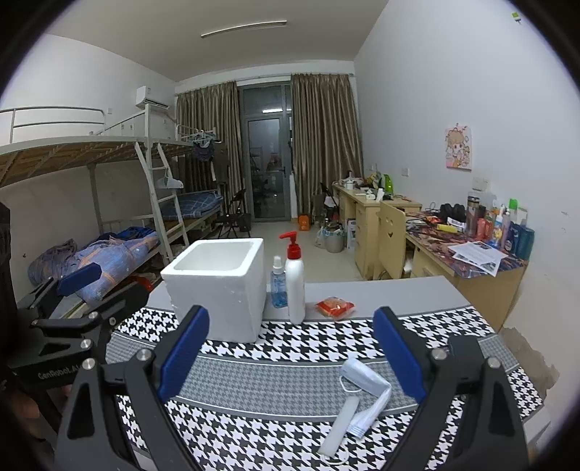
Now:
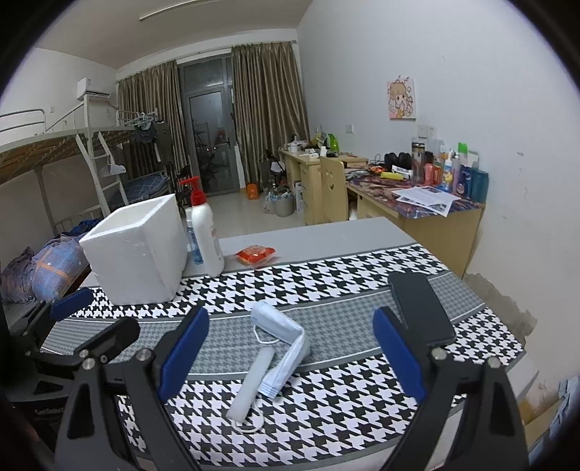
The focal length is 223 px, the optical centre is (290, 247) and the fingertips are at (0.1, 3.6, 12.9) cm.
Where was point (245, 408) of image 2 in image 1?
[335, 445]
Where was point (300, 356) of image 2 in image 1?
[384, 405]
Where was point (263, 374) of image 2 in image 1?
[351, 418]
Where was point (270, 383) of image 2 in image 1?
[360, 426]
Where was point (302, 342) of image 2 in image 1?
[388, 395]
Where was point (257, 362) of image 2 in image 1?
[345, 408]
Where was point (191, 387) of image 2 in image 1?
[282, 427]
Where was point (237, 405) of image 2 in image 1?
[328, 443]
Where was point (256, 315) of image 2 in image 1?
[347, 369]
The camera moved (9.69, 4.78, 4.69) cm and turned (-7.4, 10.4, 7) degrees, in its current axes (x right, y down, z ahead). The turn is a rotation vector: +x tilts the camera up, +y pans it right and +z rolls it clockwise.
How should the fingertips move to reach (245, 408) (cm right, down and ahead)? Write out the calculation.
Same point in image 1: (335, 445)
Lens distortion: too large to triangulate
Estimated depth ≈ 18.8 cm
Right of the camera ≈ -4.7 cm
Down from the camera ≈ 17.2 cm
Offset = (right, down, depth) - fingertips = (-4.7, 17.2, 18.8) - (0.1, 3.6, 12.9) = (-4.8, 13.6, 5.9) cm
Would closing now pinch that exact spot? no
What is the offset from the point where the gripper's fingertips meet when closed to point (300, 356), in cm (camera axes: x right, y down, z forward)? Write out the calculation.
Same point in image 1: (384, 405)
Lens distortion: too large to triangulate
Estimated depth ≈ 23.1 cm
Right of the camera ≈ 1.2 cm
Down from the camera ≈ 12.5 cm
Offset = (right, down, depth) - fingertips = (1.2, 12.5, 23.1) - (0.1, 3.6, 12.9) = (1.1, 8.9, 10.2) cm
Would closing now pinch that exact spot? no
